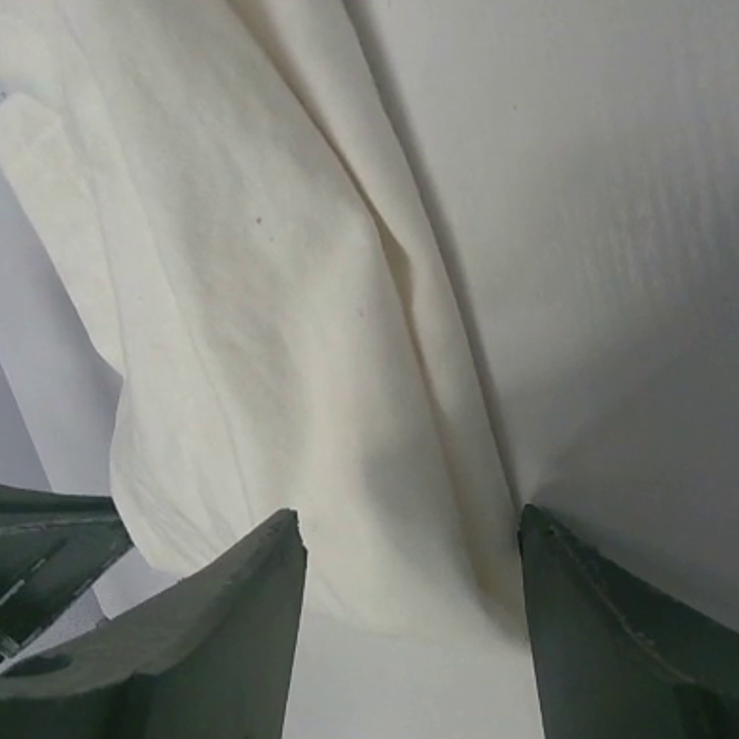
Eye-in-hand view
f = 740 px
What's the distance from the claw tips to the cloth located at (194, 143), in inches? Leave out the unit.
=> 3.3
